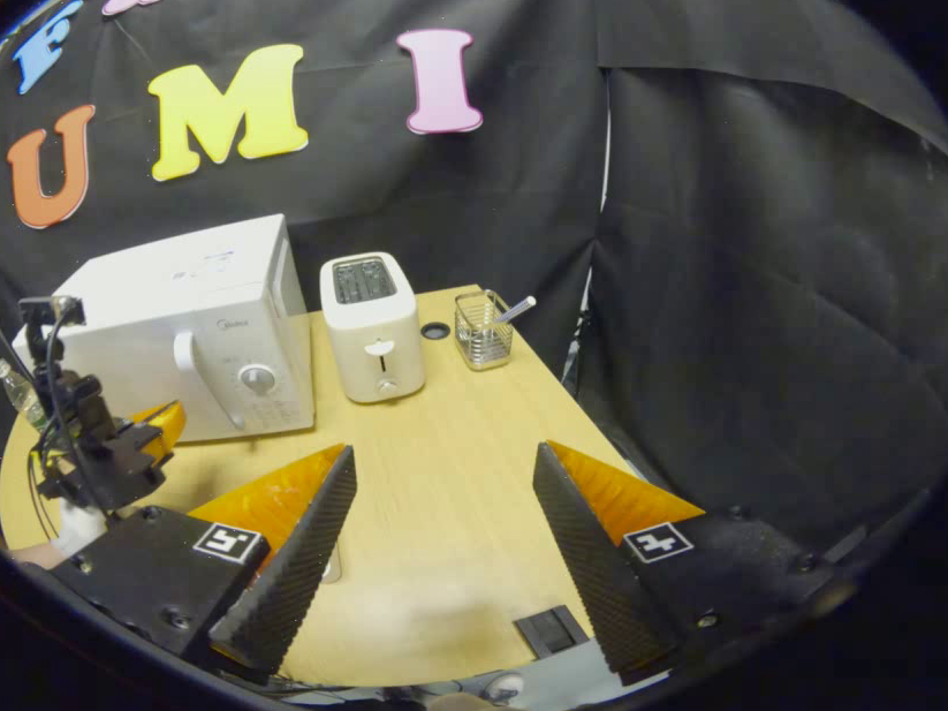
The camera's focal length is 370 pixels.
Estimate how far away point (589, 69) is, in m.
0.679
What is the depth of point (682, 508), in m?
0.073
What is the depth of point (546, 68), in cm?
66.9
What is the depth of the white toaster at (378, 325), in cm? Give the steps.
Real span ≈ 11.7 cm
Edges: (329, 335), (418, 318)
Apparent span = √((418 - 329)² + (335 - 318)²) = 91 px
Depth = focal length × real span / apparent span = 370 × 11.7 / 91 = 47.6 cm
